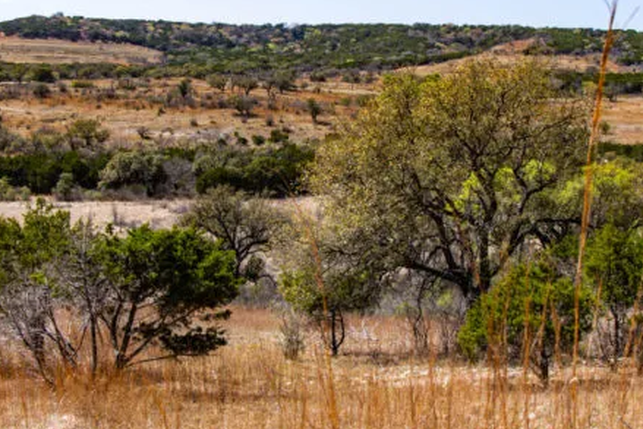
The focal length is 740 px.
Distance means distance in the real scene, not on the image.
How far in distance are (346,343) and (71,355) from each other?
587 centimetres

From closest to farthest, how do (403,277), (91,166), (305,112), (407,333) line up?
(407,333) < (403,277) < (91,166) < (305,112)

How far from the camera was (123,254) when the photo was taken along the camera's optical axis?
10.2 m

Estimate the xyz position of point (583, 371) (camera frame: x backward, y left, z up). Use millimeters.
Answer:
(-9442, -3321, -1939)

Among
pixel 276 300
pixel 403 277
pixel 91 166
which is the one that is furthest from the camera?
pixel 91 166

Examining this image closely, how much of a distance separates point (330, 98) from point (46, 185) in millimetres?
21019

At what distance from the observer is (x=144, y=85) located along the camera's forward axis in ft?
195

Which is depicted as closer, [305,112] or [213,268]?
[213,268]

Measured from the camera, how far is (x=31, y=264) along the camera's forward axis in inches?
411

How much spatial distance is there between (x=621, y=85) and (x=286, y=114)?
86.4 ft

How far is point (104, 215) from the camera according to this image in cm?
2737

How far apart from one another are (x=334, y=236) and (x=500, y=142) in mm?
3555

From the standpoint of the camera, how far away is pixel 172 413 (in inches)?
304

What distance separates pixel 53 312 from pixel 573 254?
7.00 metres

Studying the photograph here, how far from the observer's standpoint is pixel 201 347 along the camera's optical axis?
11191mm

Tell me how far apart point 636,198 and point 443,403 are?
39.1ft

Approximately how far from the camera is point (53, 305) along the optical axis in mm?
9973

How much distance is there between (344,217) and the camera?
530 inches

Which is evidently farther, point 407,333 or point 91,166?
point 91,166

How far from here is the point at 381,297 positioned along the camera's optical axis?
49.1 ft

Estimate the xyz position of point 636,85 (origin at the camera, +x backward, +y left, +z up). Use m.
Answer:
(-54.49, -24.24, 9.90)

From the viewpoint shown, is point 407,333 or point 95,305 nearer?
point 95,305

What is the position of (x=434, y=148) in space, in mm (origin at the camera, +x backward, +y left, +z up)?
(-13538, -2109, 1246)
